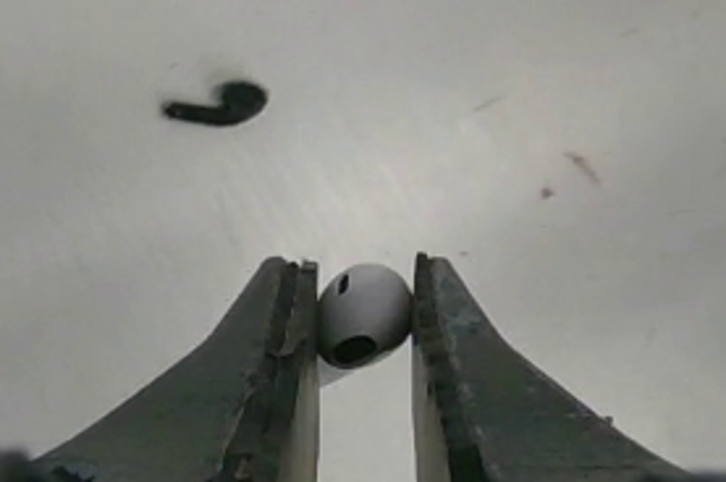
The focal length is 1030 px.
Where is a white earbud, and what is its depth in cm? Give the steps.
Pixel: (368, 302)
Endpoints: (364, 265), (364, 365)
Span in pixels = 365 - 265 = 100 px
True span: about 1.4 cm
Depth = focal length * true span / span in pixels = 1030 * 1.4 / 100 = 14.4 cm
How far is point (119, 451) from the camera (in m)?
0.079
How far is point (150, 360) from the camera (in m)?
0.320
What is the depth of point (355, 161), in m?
0.337
